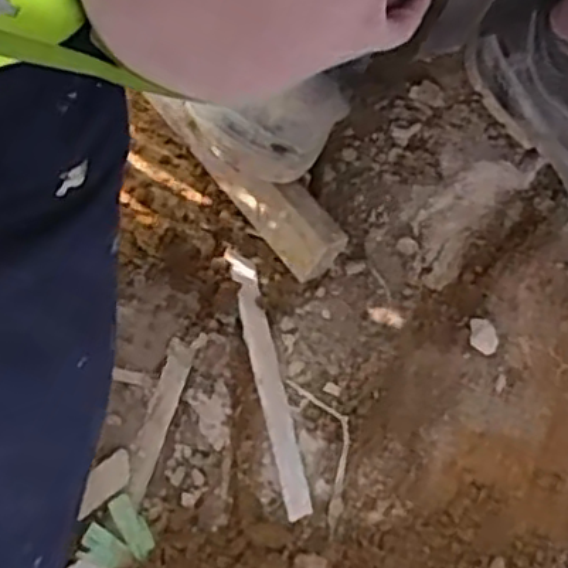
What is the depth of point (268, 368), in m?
0.539
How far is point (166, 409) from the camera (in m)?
0.534
